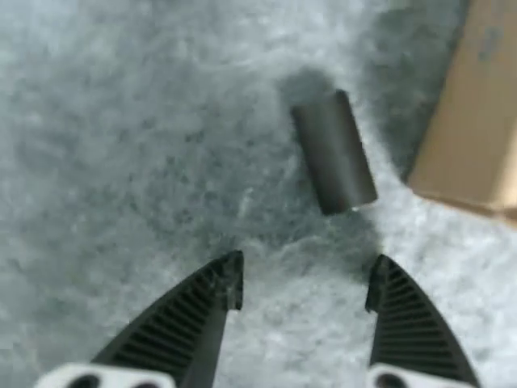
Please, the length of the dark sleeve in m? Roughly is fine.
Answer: Approx. 0.03 metres
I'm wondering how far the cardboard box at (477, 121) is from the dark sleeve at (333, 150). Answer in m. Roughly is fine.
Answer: Approx. 0.04 metres
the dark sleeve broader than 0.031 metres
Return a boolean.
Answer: False
